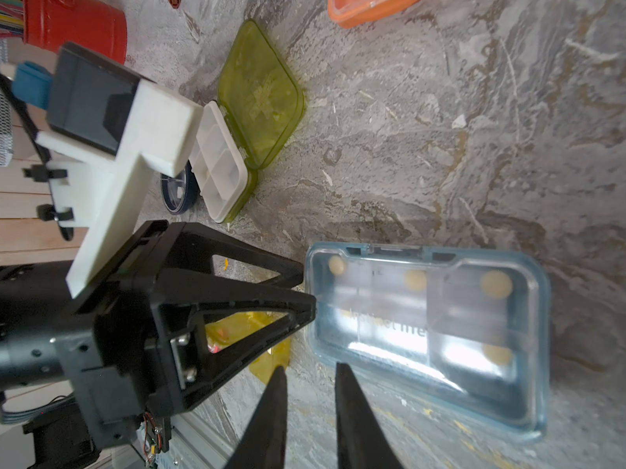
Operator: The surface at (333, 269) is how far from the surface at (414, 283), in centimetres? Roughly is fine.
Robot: 5 centimetres
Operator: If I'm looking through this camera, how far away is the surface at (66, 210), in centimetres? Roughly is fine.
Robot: 12 centimetres
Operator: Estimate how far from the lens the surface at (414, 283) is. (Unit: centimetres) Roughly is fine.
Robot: 14 centimetres
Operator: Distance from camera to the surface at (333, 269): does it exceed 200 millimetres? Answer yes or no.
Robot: No
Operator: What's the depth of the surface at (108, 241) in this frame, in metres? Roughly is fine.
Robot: 0.12 metres
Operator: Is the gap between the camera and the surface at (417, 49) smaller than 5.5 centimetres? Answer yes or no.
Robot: No
